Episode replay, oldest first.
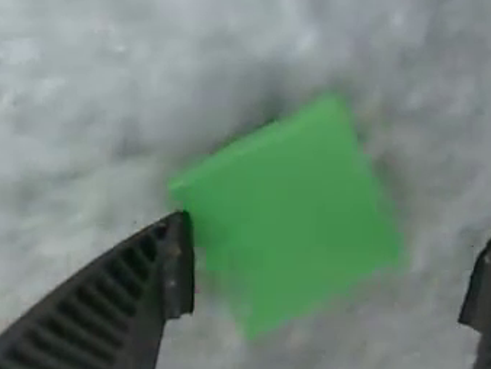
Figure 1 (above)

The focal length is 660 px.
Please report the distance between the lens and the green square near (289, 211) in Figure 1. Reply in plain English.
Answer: Roughly 13.2 centimetres from the viewpoint.
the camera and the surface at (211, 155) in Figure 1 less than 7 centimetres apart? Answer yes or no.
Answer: No.
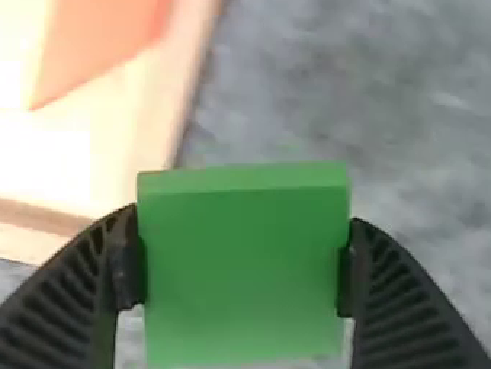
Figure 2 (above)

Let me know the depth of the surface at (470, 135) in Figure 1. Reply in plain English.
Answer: It's roughly 14.3 centimetres from the lens.
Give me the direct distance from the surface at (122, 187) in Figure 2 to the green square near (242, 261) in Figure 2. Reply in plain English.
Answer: 5.8 centimetres
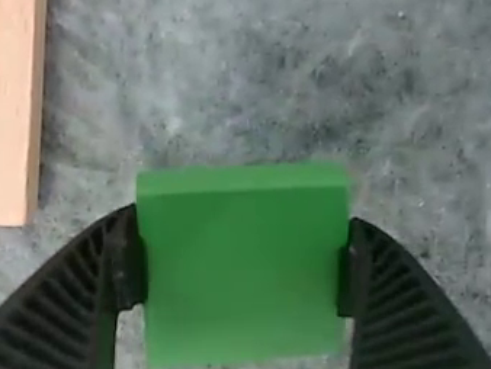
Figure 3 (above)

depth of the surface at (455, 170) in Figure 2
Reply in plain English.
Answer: It's about 18.2 centimetres away.
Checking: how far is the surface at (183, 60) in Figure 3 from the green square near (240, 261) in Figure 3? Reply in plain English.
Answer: Around 5.2 centimetres.
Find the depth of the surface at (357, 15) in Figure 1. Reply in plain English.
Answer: Close to 13.1 centimetres.
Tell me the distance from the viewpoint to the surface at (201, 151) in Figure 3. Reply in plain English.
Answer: Its depth is about 15.8 centimetres.
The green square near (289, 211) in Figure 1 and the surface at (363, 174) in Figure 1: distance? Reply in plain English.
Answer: Just about 1.7 centimetres.
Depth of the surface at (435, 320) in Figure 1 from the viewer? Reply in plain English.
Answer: Roughly 15.3 centimetres.
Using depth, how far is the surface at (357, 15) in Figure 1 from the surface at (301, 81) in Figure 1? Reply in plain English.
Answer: 1.8 centimetres
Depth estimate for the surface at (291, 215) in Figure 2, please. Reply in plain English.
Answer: Somewhere near 12.4 centimetres.
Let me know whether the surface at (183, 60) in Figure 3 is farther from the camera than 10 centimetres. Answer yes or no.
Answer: Yes.
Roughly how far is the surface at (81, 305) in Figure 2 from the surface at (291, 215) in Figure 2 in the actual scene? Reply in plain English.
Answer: That's roughly 4.1 centimetres.
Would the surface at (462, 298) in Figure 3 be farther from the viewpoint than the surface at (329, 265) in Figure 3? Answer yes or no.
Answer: Yes.
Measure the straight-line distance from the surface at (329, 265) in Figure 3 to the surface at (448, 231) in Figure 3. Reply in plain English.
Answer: That's roughly 5.1 centimetres.
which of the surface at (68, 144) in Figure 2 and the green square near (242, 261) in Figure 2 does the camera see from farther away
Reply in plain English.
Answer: the surface at (68, 144) in Figure 2
